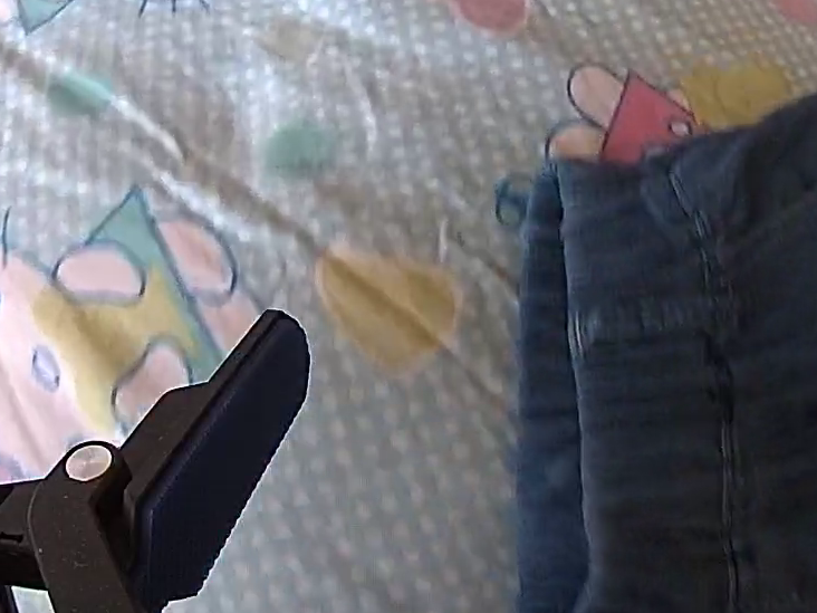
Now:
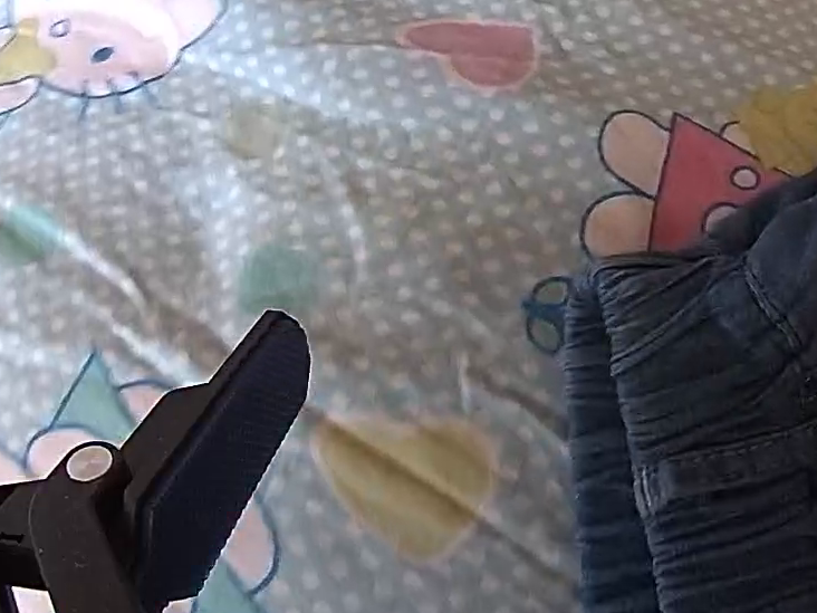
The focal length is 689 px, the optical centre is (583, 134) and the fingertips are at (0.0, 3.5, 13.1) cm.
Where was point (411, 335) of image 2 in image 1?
[405, 200]
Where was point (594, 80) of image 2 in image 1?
[570, 39]
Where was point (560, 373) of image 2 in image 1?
[519, 244]
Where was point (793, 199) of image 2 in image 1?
[713, 138]
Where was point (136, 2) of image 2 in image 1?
out of view
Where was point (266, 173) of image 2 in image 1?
[299, 72]
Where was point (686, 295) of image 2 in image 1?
[623, 187]
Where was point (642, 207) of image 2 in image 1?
[596, 135]
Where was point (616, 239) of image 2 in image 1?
[573, 153]
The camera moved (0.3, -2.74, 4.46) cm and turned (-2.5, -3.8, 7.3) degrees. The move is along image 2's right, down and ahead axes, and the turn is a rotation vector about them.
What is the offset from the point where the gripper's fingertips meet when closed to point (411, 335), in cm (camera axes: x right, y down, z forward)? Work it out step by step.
Match in image 1: (405, 200)
Lens distortion: small
Without the rotation = (405, 200) rotated by (2.5, 3.8, -7.3) degrees = (461, 188)
Parallax in y = 188 - 335 = -147 px
Pixels from centre = 188 - 134 = 54 px
Depth = (focal length * move down - pixels from centre * move ahead) / parallax = (689 * (-2.74) - 54 * 4.46) / (-147) = (-1887.86 - 240.84) / (-147) = -2128.7 / (-147) = 14.5 cm
Right of the camera: about -3.8 cm
Down from the camera: about 4.5 cm
From the fingertips = (right, down, depth) - fingertips = (-3.8, 4.5, 14.5) - (0.0, 3.5, 13.1) = (-3.8, 1.0, 1.4) cm
Between the fingers? maybe
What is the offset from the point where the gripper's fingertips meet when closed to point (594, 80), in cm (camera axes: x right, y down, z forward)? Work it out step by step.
Match in image 1: (570, 39)
Lens distortion: small
Without the rotation = (570, 39) rotated by (2.5, 3.8, -7.3) degrees = (602, 8)
Parallax in y = 8 - 80 = -72 px
Pixels from centre = 8 - 134 = -126 px
Depth = (focal length * move down - pixels from centre * move ahead) / parallax = (689 * (-2.74) - (-126) * 4.46) / (-72) = (-1887.86 - (-561.96)) / (-72) = -1325.9 / (-72) = 18.4 cm
Right of the camera = (x - centre x) * depth / focal length = (594 - 583) * 18.4 / 689 = 0.3 cm
Down from the camera = (y - centre y) * depth / focal length = (80 - 134) * 18.4 / 689 = -1.4 cm
From the fingertips = (right, down, depth) - fingertips = (0.3, -1.4, 18.4) - (0.0, 3.5, 13.1) = (0.3, -4.9, 5.3) cm
Between the fingers? no
